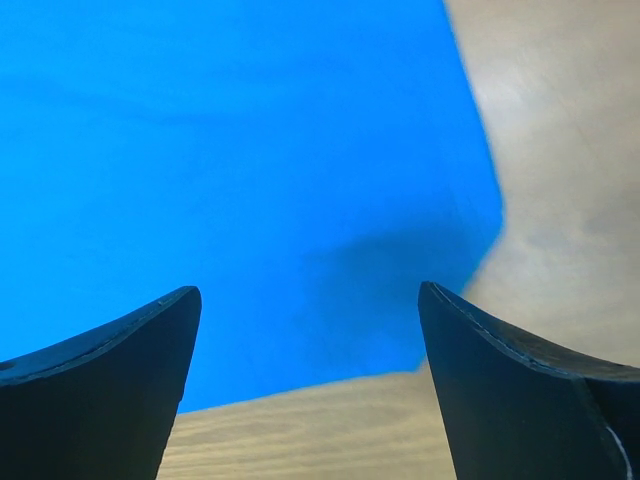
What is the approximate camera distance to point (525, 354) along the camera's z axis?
0.081 metres

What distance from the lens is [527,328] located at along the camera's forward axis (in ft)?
0.620

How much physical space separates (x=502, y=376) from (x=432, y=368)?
2.15 inches

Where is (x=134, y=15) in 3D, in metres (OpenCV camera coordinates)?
(-0.102, -0.124, 0.213)

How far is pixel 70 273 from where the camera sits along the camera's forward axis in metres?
0.255

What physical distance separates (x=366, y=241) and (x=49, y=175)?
20.4 centimetres

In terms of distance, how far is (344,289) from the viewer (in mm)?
209

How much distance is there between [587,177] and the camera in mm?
172

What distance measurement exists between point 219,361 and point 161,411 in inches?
5.01

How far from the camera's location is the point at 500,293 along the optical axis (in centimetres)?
18.9

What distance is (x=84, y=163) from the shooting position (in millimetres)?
238

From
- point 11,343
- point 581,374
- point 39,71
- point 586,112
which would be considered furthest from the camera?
point 11,343

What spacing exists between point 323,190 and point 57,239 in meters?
0.181

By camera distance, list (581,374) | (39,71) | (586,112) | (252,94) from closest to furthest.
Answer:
(581,374) < (586,112) < (252,94) < (39,71)

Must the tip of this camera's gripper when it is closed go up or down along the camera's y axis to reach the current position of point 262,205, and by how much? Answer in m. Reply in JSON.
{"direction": "up", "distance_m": 0.039}

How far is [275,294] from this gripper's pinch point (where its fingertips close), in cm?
7.4

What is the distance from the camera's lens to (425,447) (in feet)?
0.703

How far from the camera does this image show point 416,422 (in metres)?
0.213

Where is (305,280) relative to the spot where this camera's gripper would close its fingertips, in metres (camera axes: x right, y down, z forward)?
(-0.004, 0.001, 0.064)

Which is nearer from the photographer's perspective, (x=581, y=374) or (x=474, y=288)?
(x=581, y=374)

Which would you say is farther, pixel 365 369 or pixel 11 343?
pixel 11 343

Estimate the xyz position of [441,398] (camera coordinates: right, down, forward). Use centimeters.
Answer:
(3.8, 4.9, 12.4)

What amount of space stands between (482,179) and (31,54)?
267mm

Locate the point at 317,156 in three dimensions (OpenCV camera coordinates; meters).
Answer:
(-0.002, -0.044, 0.200)

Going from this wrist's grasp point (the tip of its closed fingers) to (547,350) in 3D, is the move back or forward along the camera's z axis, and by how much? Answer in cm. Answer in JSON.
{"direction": "back", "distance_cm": 6.6}

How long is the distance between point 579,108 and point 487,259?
0.076 m

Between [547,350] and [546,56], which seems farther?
[546,56]
